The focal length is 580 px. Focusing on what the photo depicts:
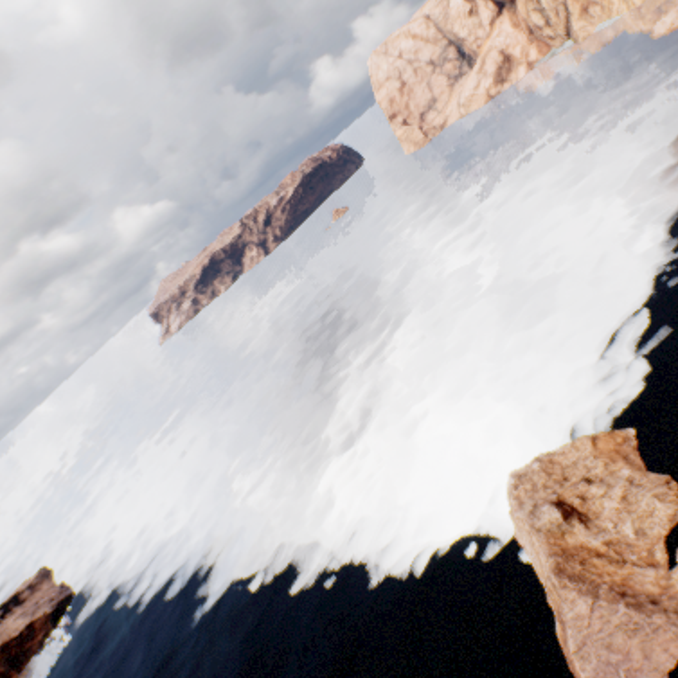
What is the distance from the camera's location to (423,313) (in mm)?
67888

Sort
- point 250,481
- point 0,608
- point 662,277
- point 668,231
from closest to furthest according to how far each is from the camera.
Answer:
point 662,277, point 668,231, point 250,481, point 0,608

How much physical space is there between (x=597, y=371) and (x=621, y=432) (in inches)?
254

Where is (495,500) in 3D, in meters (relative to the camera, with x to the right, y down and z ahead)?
(10.15, 10.07, 38.33)

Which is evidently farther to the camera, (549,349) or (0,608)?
(0,608)

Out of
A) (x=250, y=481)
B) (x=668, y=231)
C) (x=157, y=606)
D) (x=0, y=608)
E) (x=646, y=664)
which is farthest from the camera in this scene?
(x=0, y=608)

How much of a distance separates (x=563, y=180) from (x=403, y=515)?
149 ft

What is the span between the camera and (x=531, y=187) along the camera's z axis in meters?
72.7

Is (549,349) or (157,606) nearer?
(549,349)

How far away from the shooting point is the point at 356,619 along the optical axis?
40.1 meters

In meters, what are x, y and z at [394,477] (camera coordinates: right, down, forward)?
(4.64, 10.79, 48.35)

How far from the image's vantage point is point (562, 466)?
1361 inches

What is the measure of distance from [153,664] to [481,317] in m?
42.4

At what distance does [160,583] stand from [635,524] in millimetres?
51495

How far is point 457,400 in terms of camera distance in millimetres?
49751

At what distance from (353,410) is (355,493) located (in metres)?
12.9

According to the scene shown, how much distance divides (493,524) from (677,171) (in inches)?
1454

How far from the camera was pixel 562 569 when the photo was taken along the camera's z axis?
29089 millimetres

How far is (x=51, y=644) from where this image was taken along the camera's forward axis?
2953 inches

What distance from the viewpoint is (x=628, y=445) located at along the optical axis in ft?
110

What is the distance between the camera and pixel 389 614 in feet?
126

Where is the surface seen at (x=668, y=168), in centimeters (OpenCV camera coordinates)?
(3151, -1644, 5190)

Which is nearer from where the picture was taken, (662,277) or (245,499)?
(662,277)
